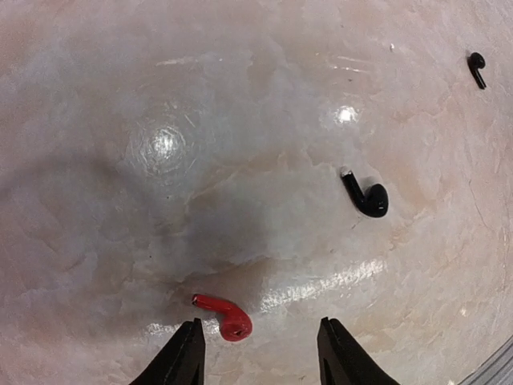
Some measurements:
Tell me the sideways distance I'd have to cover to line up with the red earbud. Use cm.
Left by 1.2 centimetres.
